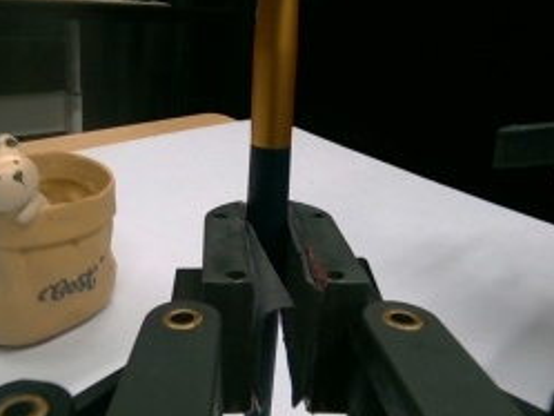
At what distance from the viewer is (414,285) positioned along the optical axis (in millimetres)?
348

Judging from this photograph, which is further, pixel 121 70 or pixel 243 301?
pixel 121 70

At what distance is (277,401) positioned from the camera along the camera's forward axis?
233 millimetres

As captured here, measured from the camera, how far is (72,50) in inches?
63.38

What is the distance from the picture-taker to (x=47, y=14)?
43.05 inches

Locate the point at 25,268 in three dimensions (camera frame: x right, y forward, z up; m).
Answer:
(-0.115, 0.208, -0.027)

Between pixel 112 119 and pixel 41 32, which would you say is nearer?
pixel 41 32

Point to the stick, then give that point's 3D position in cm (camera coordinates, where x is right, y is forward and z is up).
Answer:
(272, 87), at (-0.1, 8.8, 2.2)

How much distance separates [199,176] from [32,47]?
144.7cm

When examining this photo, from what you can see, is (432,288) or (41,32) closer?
(432,288)

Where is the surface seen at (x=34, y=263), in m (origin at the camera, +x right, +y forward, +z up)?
(-0.112, 0.210, -0.026)

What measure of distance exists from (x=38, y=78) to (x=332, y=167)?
1.476 meters

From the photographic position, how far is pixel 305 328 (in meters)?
0.082

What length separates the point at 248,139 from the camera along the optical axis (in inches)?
22.73

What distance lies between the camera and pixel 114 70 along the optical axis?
2.083 meters

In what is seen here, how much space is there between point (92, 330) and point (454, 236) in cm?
30.9

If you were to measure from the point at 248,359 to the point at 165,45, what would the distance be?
235.2 centimetres

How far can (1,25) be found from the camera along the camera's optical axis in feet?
4.830
